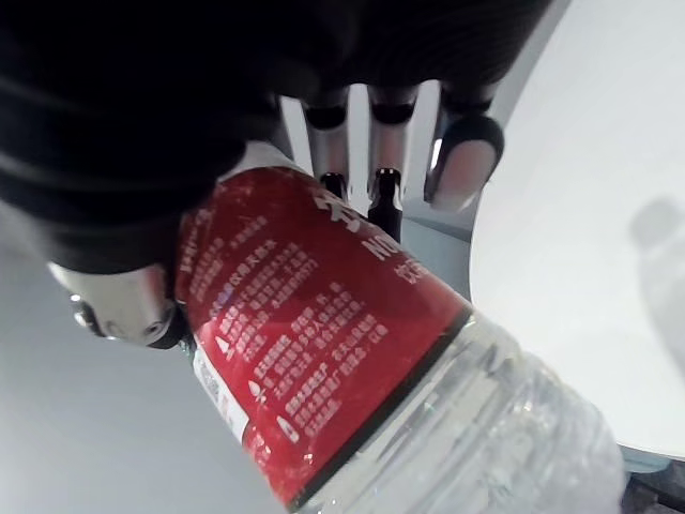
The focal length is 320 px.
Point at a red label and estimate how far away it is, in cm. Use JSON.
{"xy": [313, 313], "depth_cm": 6.7}
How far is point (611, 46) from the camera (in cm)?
29.4
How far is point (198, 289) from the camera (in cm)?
7.6
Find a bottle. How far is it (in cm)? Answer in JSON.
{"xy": [375, 396], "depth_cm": 6.0}
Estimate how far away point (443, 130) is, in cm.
9.4
